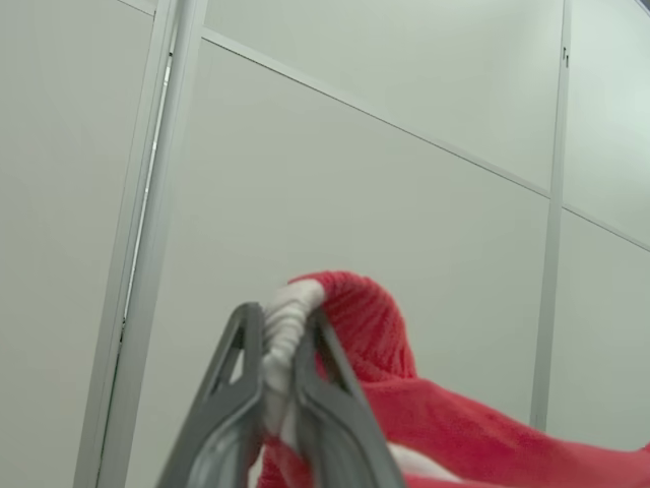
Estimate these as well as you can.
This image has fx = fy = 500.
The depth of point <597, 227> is 137cm.
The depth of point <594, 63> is 138cm.
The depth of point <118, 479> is 63cm.
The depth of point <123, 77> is 68cm.
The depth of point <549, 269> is 127cm.
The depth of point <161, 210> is 69cm.
